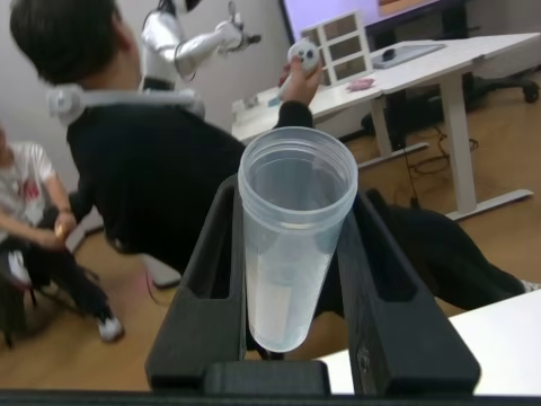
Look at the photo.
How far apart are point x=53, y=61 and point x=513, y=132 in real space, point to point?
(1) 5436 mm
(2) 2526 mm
2

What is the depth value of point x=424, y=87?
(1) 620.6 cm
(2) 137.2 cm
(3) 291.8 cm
3

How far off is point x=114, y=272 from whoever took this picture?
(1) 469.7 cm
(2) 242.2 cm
2

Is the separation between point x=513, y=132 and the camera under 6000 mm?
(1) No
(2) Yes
2

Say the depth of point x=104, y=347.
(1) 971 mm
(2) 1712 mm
2

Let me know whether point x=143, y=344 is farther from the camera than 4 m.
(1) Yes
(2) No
2

